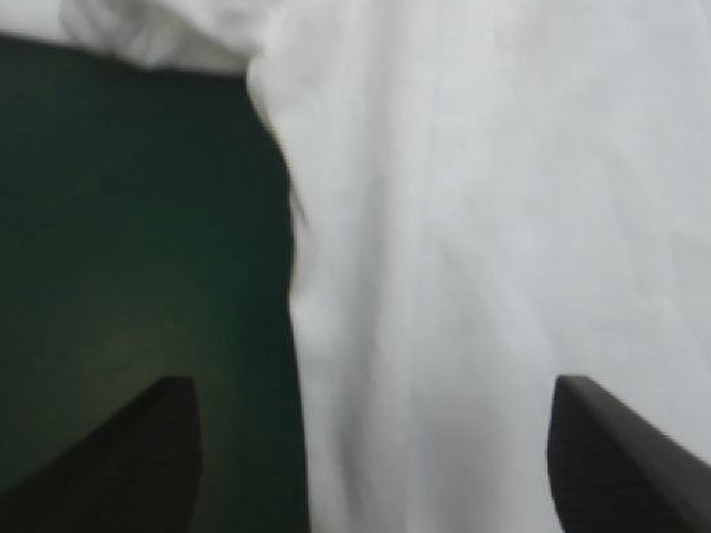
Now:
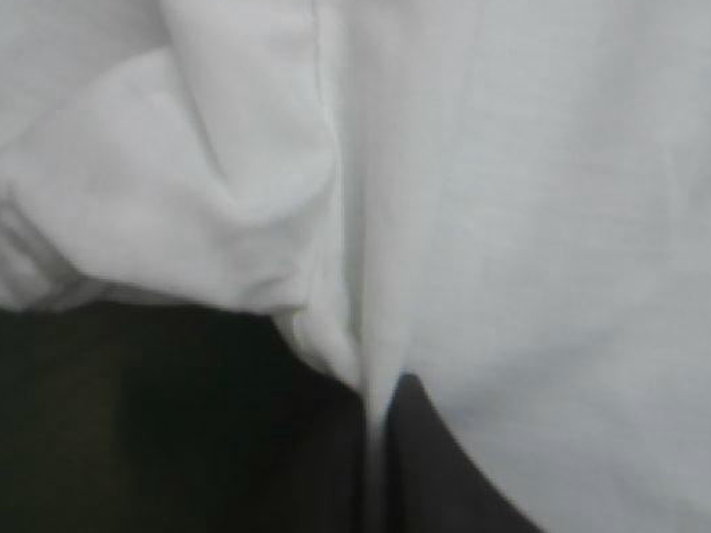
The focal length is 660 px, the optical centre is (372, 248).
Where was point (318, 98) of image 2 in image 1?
out of view
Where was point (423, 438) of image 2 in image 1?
on the gripper
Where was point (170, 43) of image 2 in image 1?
out of view
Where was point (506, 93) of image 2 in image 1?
out of view
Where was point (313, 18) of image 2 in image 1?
out of view
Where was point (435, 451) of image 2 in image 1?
on the gripper
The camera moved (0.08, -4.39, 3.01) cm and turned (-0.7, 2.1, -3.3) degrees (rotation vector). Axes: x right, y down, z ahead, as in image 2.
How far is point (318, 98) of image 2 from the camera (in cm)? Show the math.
In image 1: out of view, so can't triangulate
Depth: about 12.3 cm
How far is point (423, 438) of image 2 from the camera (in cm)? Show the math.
In image 1: it moves with the camera, so can't triangulate
Depth: about 9.2 cm
